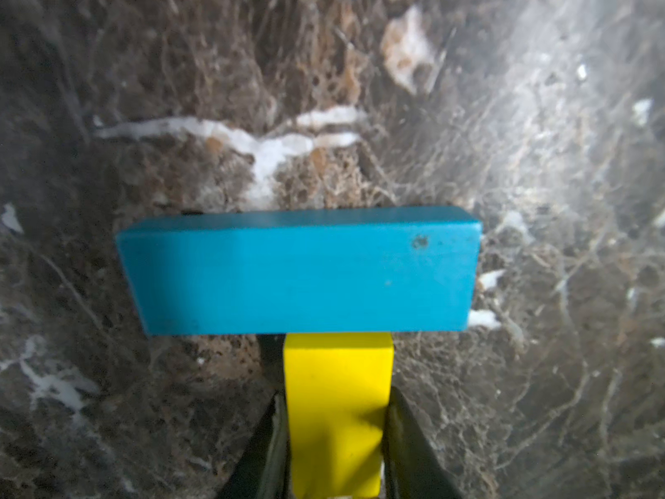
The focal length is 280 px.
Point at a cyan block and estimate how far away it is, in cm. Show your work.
Position in the image: (375, 269)
Opposite edges: (126, 274), (475, 267)
Size in pixels = √((475 − 126)² + (274 − 267)²) = 349 px
True size ≈ 8.9 cm
Distance = focal length × true size / size in pixels = 280 × 8.9 / 349 = 7.1 cm
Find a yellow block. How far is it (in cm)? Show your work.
Position in the image: (338, 366)
Opposite edges: (288, 416), (384, 415)
Size in pixels = √((384 − 288)² + (416 − 415)²) = 96 px
True size ≈ 2.8 cm
Distance = focal length × true size / size in pixels = 280 × 2.8 / 96 = 8.2 cm
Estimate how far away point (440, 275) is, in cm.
6.9
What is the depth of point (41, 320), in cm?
9.7
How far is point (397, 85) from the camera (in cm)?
6.9
